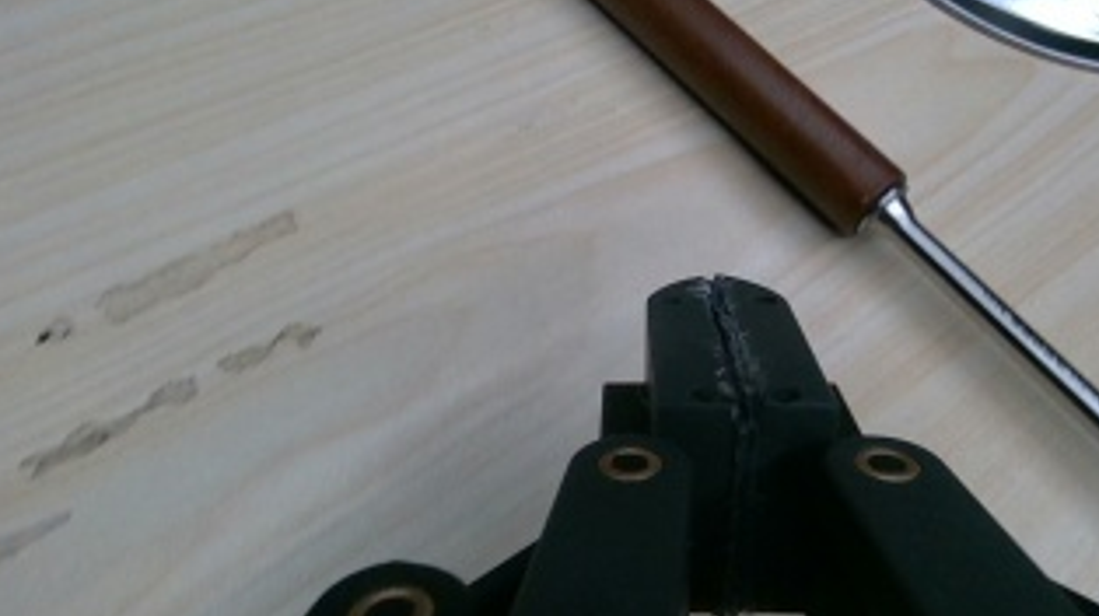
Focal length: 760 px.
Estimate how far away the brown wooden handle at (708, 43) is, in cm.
17.5
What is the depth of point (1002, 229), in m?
0.177
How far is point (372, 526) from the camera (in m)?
0.133
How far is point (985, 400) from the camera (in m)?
0.156
